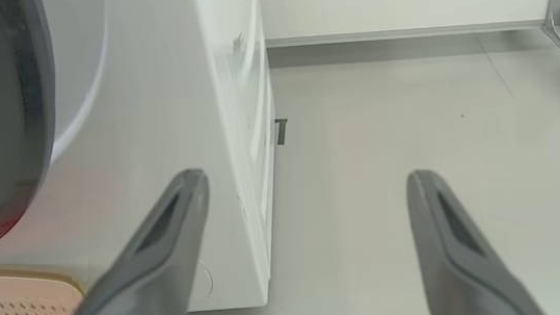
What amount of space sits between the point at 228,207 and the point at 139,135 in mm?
112

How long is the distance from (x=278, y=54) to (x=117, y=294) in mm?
1151

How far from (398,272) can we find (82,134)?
0.419 metres

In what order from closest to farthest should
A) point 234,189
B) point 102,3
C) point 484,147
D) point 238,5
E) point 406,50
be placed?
point 102,3 → point 234,189 → point 238,5 → point 484,147 → point 406,50

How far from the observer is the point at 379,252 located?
679 millimetres

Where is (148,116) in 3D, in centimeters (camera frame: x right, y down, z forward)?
(-11.3, -3.5, 43.8)

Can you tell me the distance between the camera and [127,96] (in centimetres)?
42.5

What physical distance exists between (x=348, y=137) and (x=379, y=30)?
0.909ft

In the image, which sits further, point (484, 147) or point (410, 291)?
point (484, 147)

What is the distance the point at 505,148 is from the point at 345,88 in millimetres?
342

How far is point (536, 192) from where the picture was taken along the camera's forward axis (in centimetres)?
73.4

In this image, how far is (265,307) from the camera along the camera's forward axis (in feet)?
2.068

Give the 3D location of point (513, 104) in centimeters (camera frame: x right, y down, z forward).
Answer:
(42.9, -9.7, 92.5)

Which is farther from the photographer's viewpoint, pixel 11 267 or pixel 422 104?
pixel 422 104

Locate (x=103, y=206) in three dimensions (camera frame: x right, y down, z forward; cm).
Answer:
(-17.3, 4.8, 49.7)

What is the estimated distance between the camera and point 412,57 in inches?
44.06

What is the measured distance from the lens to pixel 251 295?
58.4cm

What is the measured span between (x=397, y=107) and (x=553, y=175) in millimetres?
305

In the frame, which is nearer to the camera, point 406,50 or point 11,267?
point 11,267

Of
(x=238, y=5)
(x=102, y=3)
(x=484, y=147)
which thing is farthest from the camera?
(x=484, y=147)

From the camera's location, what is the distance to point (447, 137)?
2.846ft

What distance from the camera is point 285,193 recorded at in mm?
799

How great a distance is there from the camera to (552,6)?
99.1 centimetres
